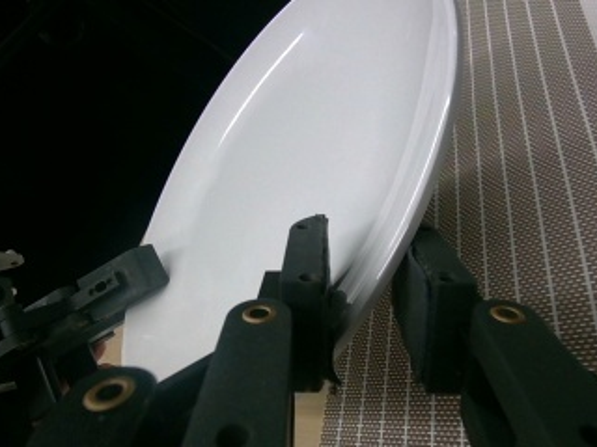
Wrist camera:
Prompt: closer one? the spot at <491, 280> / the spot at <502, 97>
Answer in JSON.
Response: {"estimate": "spot at <491, 280>"}

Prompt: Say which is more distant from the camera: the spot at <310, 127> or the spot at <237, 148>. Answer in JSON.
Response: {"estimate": "spot at <237, 148>"}

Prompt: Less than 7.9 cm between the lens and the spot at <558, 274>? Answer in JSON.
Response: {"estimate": false}

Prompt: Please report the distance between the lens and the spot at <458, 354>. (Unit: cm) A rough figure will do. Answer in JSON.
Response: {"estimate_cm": 7}

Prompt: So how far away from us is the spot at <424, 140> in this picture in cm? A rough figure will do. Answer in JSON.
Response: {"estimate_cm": 8}

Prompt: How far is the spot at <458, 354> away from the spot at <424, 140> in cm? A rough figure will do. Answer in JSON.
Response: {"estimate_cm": 4}

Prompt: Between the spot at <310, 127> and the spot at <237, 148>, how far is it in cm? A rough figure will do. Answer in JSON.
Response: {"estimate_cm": 6}

